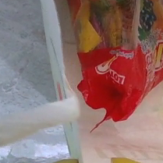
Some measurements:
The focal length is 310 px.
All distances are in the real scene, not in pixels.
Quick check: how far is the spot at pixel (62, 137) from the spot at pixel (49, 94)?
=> Approximately 4.9 centimetres.
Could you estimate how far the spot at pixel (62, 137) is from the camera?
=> Approximately 33.9 centimetres.
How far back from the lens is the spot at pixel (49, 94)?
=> Approximately 33.0 centimetres.
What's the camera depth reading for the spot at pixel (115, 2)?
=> Approximately 21.5 centimetres.
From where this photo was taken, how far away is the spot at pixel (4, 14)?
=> Approximately 31.2 centimetres.
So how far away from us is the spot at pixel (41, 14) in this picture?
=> Approximately 31.6 centimetres.
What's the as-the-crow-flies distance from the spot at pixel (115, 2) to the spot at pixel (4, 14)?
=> Approximately 14.2 centimetres.
